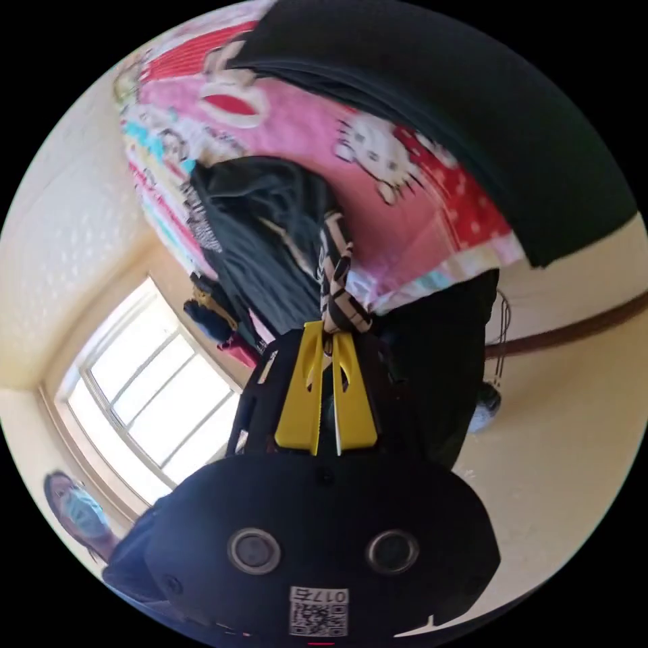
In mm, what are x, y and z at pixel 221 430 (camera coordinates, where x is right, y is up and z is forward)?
(-917, -885, 1386)

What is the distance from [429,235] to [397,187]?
0.044m

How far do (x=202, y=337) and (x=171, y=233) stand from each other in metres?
0.855

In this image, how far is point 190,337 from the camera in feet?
4.495

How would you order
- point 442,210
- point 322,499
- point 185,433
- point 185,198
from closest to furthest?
point 322,499 < point 442,210 < point 185,198 < point 185,433

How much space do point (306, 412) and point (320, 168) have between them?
0.192m

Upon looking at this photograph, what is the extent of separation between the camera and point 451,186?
3.46 inches

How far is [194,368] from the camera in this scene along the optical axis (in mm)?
1396

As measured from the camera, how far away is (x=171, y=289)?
1.246 meters

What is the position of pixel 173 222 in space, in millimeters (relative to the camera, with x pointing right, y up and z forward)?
(-647, 460, 570)

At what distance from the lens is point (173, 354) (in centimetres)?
134.4

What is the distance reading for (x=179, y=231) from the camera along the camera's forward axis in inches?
22.77

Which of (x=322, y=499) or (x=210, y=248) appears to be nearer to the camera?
(x=322, y=499)

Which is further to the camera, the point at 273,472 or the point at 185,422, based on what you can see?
the point at 185,422

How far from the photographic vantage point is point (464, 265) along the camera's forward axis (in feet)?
0.417

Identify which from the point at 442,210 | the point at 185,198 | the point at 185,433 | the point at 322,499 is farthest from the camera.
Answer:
the point at 185,433

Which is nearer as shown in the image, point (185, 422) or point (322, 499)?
point (322, 499)

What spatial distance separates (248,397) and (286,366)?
23 mm

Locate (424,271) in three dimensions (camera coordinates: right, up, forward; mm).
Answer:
(87, 51, 145)

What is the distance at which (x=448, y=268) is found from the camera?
0.442ft

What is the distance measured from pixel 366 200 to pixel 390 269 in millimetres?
65

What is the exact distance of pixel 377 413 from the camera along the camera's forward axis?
2.62 inches

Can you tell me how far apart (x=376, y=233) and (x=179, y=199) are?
0.624 metres
